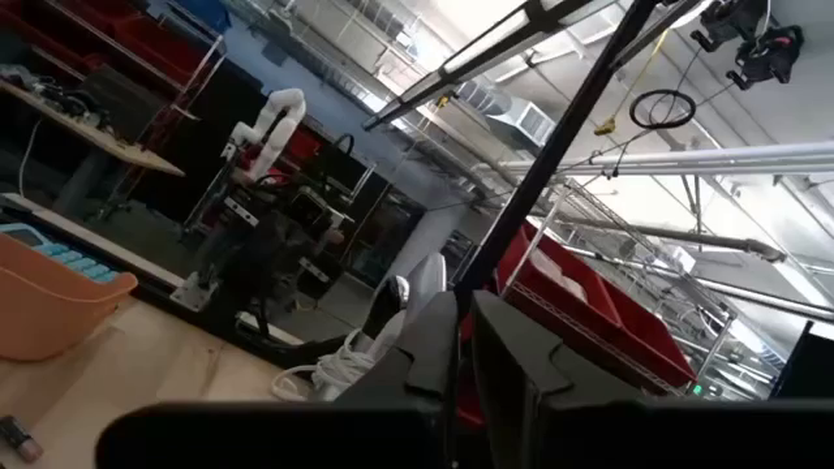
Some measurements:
Input: how far do I still have to push forward to be even with the small orange plastic bin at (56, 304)
[cm] A rough figure will do.
Output: 24 centimeters
Input: Is the small orange plastic bin on the left or right of the gripper as seen in the photo?
Output: left
